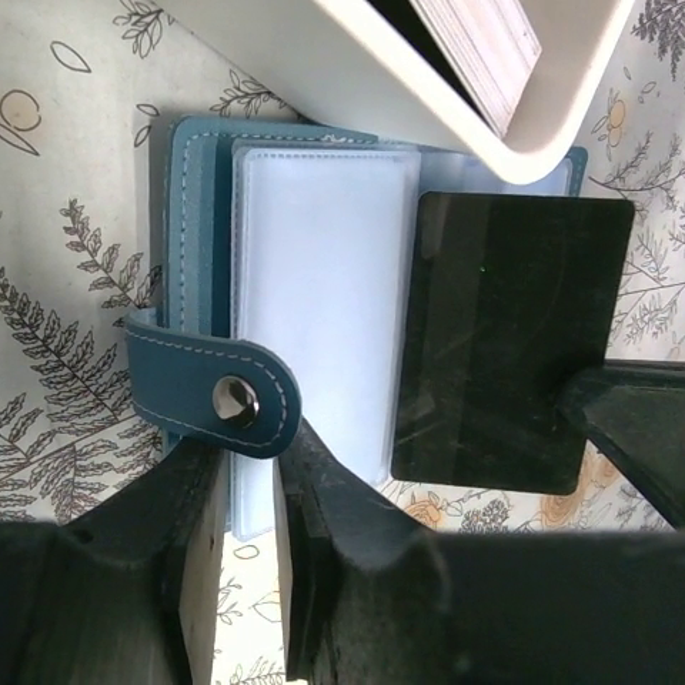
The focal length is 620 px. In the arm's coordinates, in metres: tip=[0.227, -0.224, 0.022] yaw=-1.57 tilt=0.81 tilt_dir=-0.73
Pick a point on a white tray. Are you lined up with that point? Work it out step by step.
White tray: at (320, 49)
Spot straight below the gripper: (224, 408)
Gap right in the image ≈ -0.009 m (measured parallel to the ground, though from here the point appears right of the landing spot)
Gap up in the image ≈ 0.078 m
Image right, in the arm's axes = (cos(yaw), sin(yaw)) = (cos(-1.57), sin(-1.57)) = (0.001, -1.000)
Image up, in the arm's axes = (-sin(yaw), cos(yaw)) = (1.000, 0.001)
Move = gap right * image right + gap up * image up = -0.009 * (0.001, -1.000) + 0.078 * (1.000, 0.001) = (0.078, 0.009) m
Target = tip + move = (0.227, -0.224) + (0.078, 0.009) = (0.305, -0.215) m
Length of the move = sqrt(0.078^2 + 0.009^2) = 0.079 m
Lined up (within 0.02 m)? 0.079 >= 0.02, so no
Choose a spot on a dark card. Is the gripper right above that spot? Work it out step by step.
Dark card: at (518, 260)
Spot straight below the gripper: (224, 408)
Gap right in the image ≈ 0.070 m
Gap up in the image ≈ 0.037 m
Image right, in the arm's axes = (cos(yaw), sin(yaw)) = (cos(-1.57), sin(-1.57)) = (0.001, -1.000)
Image up, in the arm's axes = (-sin(yaw), cos(yaw)) = (1.000, 0.001)
Move = gap right * image right + gap up * image up = 0.070 * (0.001, -1.000) + 0.037 * (1.000, 0.001) = (0.037, -0.070) m
Target = tip + move = (0.227, -0.224) + (0.037, -0.070) = (0.264, -0.294) m
Length of the move = sqrt(0.037^2 + (-0.070)^2) = 0.079 m
Lined up (within 0.02 m)? 0.079 >= 0.02, so no
